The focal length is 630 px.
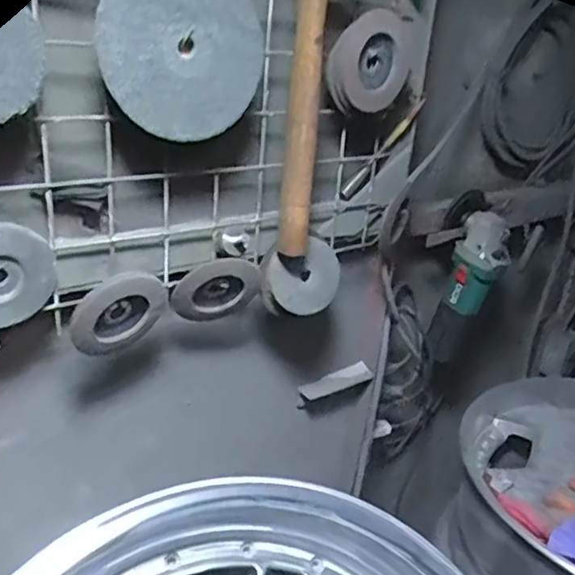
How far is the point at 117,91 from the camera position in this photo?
50.1 cm

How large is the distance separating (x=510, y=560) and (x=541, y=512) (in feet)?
0.243

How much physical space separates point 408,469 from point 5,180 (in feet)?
2.951

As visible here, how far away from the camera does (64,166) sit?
546mm

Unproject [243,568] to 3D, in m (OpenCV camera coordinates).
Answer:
(-0.037, 0.236, 0.528)

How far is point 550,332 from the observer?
127.3 centimetres

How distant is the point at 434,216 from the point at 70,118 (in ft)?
1.827

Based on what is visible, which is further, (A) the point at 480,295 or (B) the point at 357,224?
(A) the point at 480,295

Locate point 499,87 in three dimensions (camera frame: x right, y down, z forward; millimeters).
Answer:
(305, -288, 908)

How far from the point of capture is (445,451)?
3.793 ft

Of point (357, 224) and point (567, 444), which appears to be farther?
point (567, 444)

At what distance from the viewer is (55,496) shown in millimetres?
699

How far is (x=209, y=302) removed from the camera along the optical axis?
664mm

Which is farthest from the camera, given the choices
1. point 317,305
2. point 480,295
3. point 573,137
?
point 573,137

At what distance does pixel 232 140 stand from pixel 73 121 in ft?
0.516

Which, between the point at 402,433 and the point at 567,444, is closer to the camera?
the point at 567,444

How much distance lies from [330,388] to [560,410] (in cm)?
42.1

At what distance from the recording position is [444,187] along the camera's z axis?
1.044m

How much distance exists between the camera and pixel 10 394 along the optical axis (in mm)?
629

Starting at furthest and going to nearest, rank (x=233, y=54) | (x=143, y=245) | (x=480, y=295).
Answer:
(x=480, y=295), (x=143, y=245), (x=233, y=54)

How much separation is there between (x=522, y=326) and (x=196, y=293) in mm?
835

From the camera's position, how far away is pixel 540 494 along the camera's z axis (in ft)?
2.737

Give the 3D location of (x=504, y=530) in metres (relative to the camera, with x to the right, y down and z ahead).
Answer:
(0.275, 0.309, 0.798)
